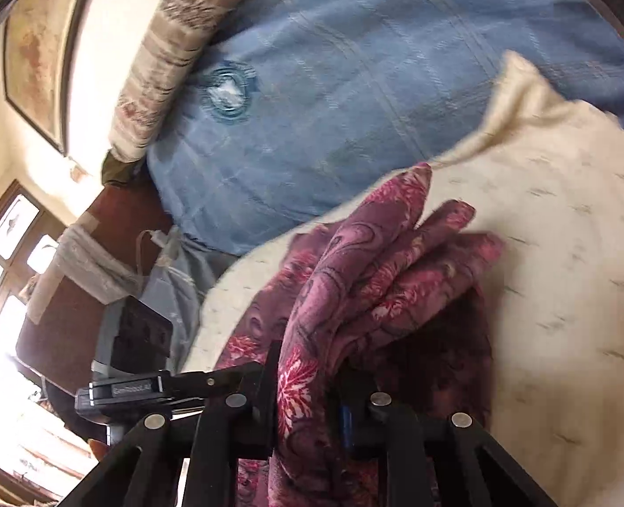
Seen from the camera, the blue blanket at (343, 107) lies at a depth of 35 cm.
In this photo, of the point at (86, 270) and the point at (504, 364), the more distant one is the point at (86, 270).
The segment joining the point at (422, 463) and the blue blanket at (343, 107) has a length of 40 cm.
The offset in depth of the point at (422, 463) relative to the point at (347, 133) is -32 cm.
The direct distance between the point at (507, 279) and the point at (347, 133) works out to 30 cm.
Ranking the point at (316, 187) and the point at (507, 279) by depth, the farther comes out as the point at (316, 187).
